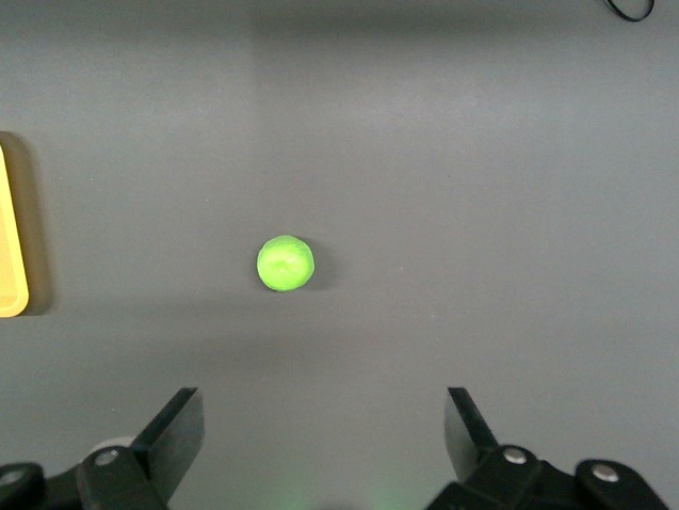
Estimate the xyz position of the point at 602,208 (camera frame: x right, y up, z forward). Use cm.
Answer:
(37.3, 6.6, 57.7)

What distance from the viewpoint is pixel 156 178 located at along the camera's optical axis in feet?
1.891

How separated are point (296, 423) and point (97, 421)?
318 millimetres

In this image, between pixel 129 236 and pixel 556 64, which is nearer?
pixel 556 64

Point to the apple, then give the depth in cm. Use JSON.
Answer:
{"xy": [286, 264], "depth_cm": 52.9}

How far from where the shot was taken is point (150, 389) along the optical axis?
0.641 metres

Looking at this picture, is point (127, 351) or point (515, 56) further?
point (127, 351)

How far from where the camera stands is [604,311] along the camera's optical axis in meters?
0.607

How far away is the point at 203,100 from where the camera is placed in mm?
555

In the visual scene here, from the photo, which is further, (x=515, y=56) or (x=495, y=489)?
(x=515, y=56)

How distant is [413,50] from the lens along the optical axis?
0.540 meters

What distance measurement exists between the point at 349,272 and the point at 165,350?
0.305m

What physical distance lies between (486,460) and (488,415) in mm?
606

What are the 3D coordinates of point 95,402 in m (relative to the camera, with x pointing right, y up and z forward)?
(-0.385, -0.233, 0.647)

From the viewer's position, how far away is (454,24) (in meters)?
0.533

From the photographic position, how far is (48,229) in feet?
1.945

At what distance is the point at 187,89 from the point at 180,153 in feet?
0.279

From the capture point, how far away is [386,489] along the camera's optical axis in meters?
0.673
